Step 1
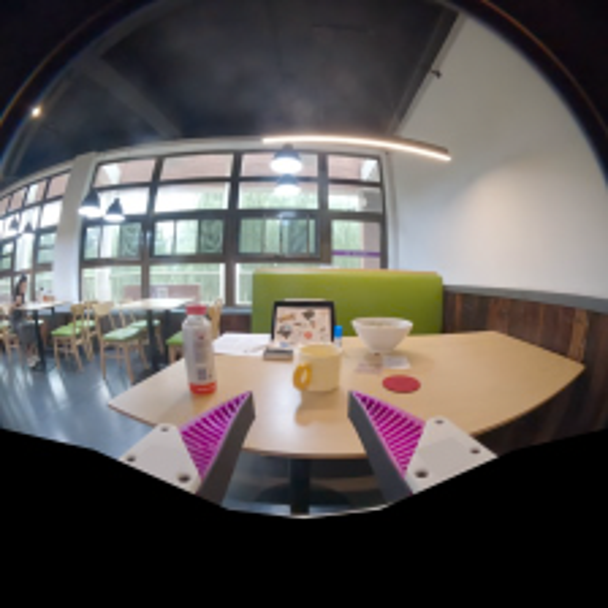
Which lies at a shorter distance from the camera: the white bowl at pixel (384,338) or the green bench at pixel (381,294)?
The white bowl

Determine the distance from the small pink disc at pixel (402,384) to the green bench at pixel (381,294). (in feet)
About 3.6 ft

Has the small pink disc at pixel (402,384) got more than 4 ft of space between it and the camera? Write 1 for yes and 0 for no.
0

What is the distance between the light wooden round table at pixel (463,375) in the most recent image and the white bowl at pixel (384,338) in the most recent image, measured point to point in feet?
About 0.9 ft

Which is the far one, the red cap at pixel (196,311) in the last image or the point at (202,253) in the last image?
The point at (202,253) in the last image

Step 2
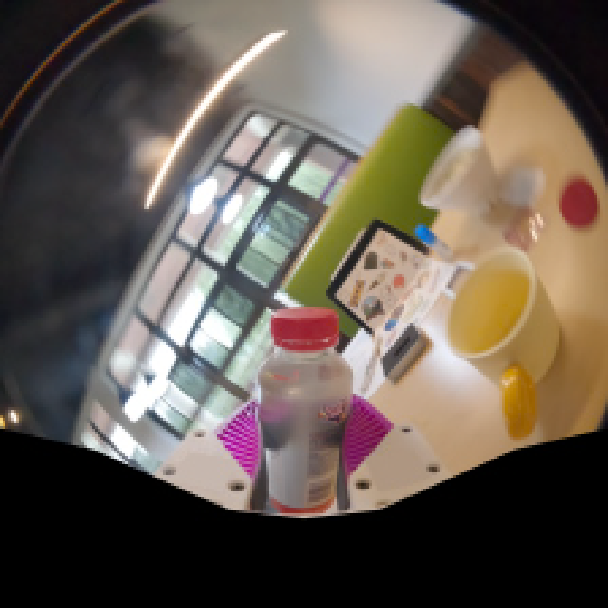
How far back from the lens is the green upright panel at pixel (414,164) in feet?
About 3.2 ft

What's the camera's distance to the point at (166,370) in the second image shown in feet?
About 10.2 ft

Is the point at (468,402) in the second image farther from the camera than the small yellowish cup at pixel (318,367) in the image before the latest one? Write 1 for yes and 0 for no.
0

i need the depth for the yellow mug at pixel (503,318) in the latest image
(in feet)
About 0.5 ft

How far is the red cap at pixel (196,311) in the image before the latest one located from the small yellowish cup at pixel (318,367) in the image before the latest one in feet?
About 0.9 ft

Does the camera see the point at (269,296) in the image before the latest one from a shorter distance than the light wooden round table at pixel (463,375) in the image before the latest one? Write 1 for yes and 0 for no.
0

